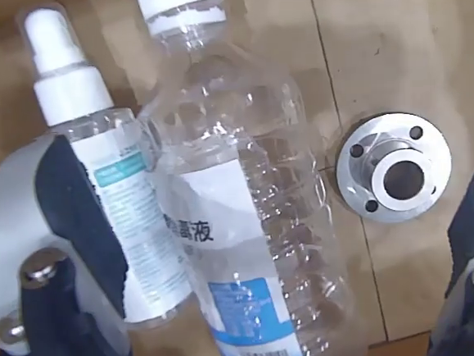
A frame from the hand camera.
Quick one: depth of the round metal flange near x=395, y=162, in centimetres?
Estimated at 18 centimetres.

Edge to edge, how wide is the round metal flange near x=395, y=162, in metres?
The round metal flange near x=395, y=162: about 0.06 metres.

